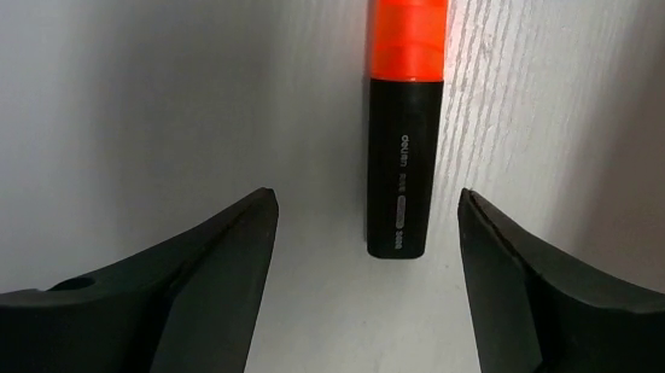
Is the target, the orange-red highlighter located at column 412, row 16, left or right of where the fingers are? right
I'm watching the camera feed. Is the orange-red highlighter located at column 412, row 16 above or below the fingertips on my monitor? above
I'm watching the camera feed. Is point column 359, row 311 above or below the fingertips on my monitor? below
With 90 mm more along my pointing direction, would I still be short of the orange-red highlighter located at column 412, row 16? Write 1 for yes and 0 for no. 0
